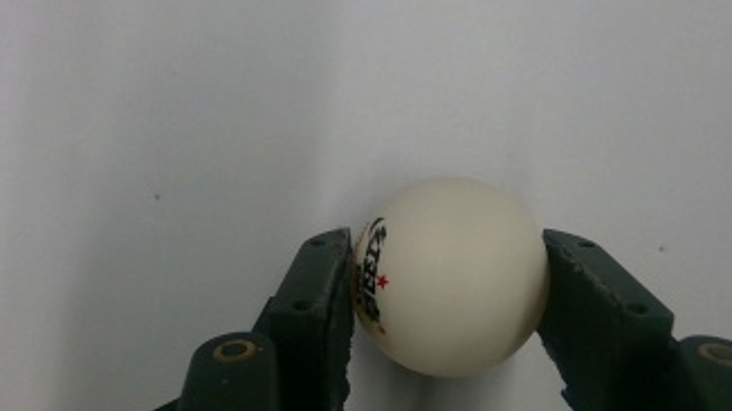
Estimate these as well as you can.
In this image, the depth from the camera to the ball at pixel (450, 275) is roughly 0.075 meters.
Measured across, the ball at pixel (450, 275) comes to 0.033 meters.
